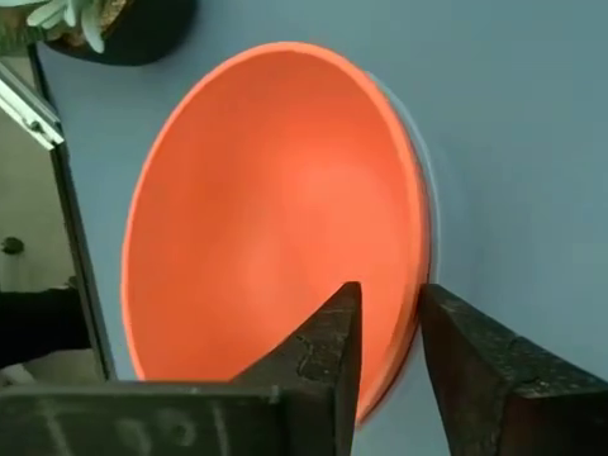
- forward reach from the gripper tips to the top bowl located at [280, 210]: 0.05 meters
- end effector line-up move for the top bowl: 0.04 meters to the left, then 0.01 meters up
